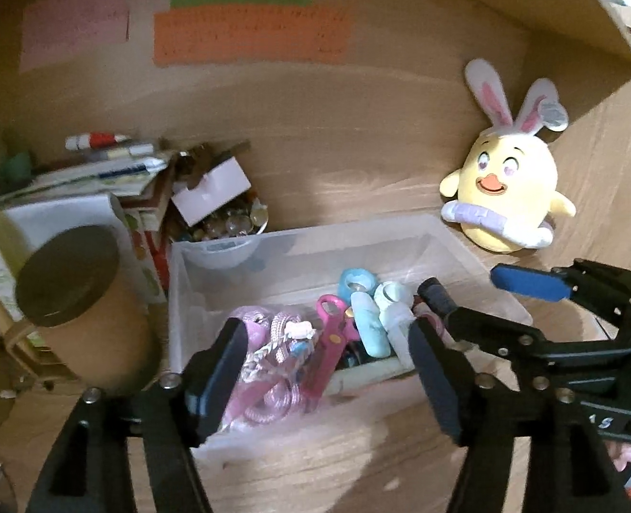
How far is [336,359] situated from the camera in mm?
197

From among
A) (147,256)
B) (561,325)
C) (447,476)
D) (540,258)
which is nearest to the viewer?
(447,476)

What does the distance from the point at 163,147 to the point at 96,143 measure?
0.079 m

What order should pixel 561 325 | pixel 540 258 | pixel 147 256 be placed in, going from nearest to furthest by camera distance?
1. pixel 147 256
2. pixel 561 325
3. pixel 540 258

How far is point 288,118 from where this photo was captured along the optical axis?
30.5 cm

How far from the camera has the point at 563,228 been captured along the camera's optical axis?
0.329 metres

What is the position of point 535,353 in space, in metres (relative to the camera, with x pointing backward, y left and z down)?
(-0.096, -0.094, 0.043)

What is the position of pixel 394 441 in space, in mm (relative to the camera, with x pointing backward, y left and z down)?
(-185, -58, 141)

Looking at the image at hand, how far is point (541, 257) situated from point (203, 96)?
0.531 metres

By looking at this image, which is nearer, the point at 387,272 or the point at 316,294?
the point at 316,294

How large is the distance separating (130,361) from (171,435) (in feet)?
0.521

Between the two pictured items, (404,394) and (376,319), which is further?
(376,319)

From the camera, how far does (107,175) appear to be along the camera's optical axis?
0.183m

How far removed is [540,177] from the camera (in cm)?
28.6

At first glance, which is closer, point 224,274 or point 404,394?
point 404,394

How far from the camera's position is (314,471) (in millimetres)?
166

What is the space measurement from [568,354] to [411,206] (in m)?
0.382

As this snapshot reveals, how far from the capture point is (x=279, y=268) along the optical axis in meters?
0.272

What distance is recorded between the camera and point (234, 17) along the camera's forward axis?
0.214 m

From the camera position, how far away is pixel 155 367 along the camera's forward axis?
0.207 m

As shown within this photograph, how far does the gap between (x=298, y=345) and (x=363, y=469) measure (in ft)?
0.349

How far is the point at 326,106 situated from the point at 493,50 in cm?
28.3

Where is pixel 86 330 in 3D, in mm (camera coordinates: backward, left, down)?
(-133, 138, 45)
